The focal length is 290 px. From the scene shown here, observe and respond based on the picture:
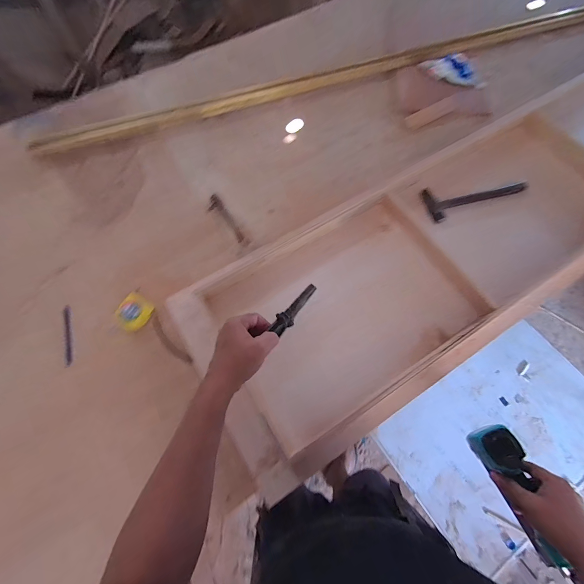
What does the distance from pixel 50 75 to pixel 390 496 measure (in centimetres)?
295.2

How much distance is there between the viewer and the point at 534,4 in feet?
3.096

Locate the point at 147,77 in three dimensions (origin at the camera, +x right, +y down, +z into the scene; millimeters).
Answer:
(-467, -695, 930)

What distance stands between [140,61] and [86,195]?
77.19 inches

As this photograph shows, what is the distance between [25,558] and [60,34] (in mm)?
2723

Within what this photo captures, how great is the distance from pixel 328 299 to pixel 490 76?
1042 mm

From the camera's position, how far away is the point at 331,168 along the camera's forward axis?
80.9cm

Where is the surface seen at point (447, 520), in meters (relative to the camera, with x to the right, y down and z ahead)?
(0.617, 0.905, 1.137)

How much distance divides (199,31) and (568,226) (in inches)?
94.78

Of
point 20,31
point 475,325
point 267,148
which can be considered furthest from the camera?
point 20,31

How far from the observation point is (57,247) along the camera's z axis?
0.700 metres

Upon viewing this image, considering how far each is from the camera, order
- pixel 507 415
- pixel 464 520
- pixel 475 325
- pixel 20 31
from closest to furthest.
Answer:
pixel 475 325, pixel 464 520, pixel 507 415, pixel 20 31

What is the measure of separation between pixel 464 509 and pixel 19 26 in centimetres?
350.8

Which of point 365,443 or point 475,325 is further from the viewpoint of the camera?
point 365,443

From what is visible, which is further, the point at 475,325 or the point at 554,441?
the point at 554,441

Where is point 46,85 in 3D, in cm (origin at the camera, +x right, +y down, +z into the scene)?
(-166.4, -140.0, 195.1)

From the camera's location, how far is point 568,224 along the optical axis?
2.858ft

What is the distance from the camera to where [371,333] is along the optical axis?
2.444 ft

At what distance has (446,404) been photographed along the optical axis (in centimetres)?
130.5

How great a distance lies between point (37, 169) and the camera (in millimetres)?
764

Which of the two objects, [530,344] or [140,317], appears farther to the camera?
[530,344]

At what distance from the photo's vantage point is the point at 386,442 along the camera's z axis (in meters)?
1.253

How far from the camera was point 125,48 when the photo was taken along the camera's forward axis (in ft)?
6.520
